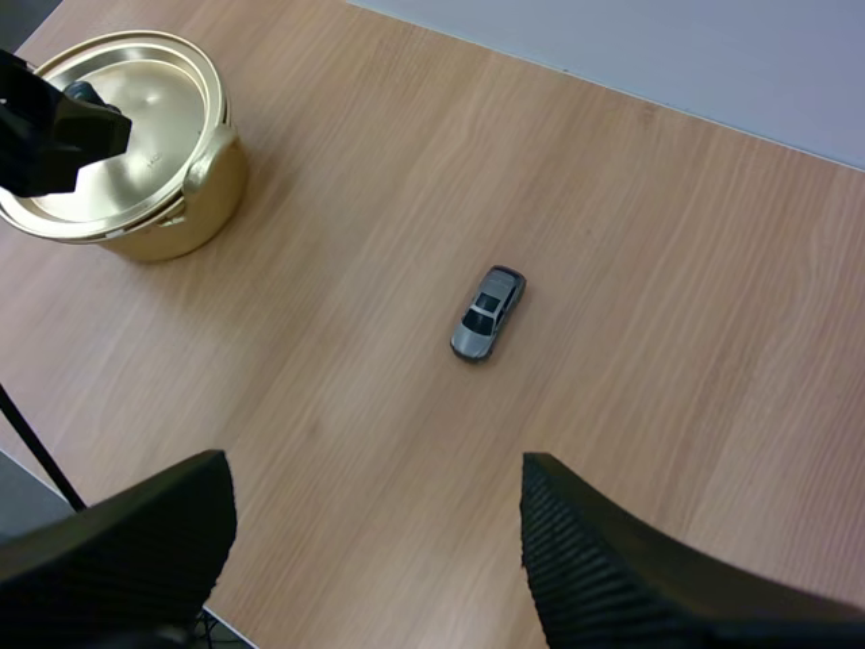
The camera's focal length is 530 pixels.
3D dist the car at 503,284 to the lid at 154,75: 29 cm
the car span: 6 cm
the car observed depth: 33 cm
